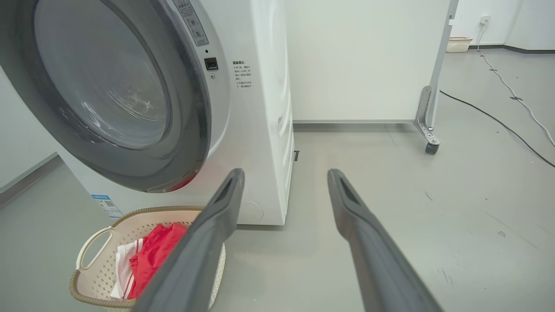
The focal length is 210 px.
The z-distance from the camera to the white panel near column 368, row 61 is 32.8 inches.
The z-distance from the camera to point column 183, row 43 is 11.2 inches.
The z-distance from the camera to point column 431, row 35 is 29.4 inches.
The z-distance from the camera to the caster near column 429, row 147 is 33.5 inches.
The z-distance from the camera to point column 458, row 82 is 59.1 inches.
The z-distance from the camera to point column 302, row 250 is 22.5 inches.
